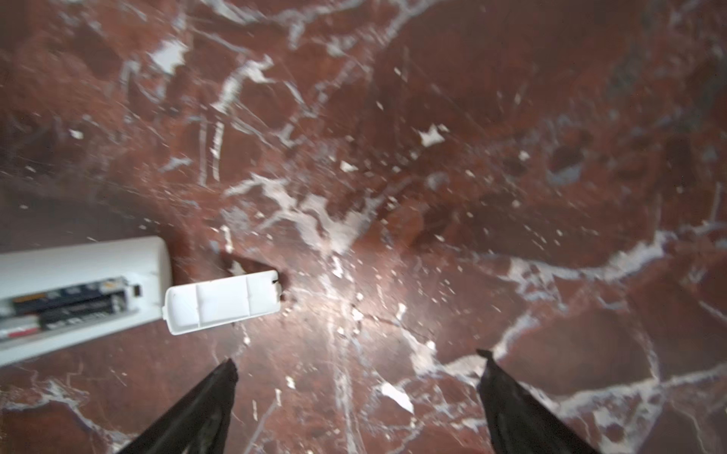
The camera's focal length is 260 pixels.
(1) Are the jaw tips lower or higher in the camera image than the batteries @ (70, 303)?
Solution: Lower
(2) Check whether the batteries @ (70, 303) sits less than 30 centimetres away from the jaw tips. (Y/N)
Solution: Y
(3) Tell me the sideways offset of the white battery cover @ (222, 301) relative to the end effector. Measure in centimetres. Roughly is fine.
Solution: Left by 8 centimetres
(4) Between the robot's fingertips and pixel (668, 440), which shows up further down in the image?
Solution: Pixel (668, 440)
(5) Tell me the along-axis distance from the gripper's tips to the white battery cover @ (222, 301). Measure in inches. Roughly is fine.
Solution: About 2 inches
